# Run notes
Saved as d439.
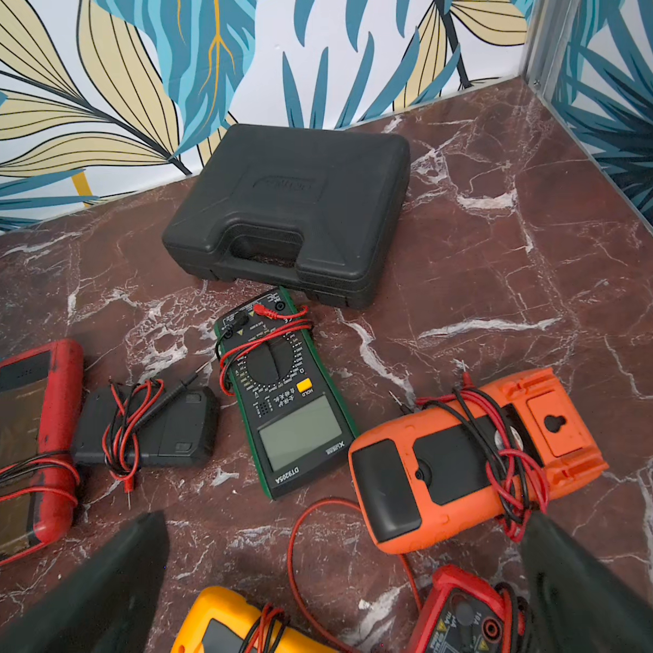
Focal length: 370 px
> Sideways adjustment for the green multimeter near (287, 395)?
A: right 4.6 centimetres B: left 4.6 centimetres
B: left 4.6 centimetres
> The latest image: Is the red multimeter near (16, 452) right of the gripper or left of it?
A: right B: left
B: left
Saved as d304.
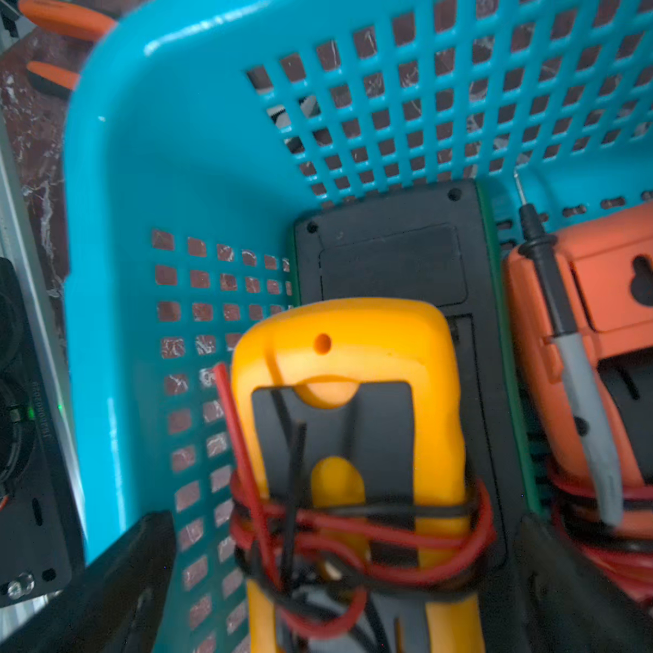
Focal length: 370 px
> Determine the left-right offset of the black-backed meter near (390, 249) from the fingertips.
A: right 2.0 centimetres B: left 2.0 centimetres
A: right 2.0 centimetres
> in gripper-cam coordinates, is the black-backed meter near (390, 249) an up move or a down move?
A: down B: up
B: up
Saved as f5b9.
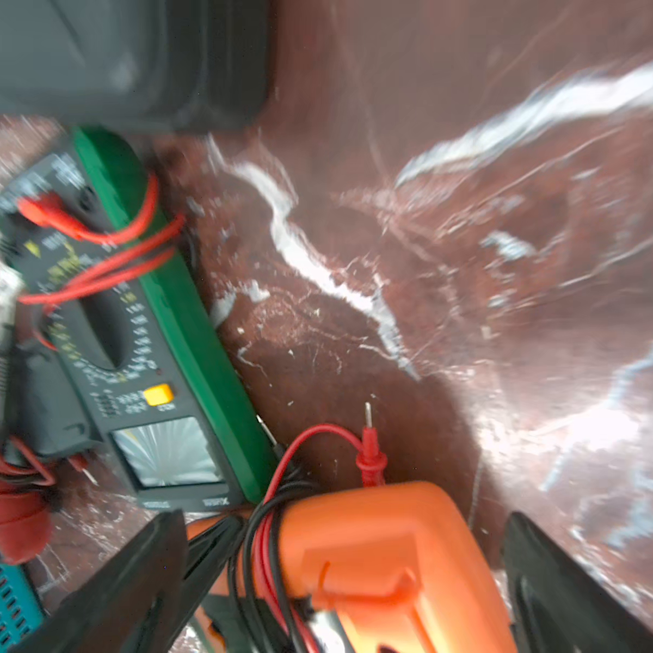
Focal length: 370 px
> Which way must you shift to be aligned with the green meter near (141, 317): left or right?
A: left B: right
A: left
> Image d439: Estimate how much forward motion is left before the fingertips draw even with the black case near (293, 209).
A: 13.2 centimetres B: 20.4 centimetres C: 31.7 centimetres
C: 31.7 centimetres
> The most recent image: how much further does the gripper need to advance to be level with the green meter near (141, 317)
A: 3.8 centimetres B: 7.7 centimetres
B: 7.7 centimetres
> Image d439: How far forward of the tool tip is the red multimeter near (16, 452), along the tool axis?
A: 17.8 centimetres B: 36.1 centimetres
A: 17.8 centimetres
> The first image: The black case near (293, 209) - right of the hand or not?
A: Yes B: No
B: No
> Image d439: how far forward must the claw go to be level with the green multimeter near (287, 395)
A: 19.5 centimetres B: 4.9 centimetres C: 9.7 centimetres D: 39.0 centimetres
A: 19.5 centimetres
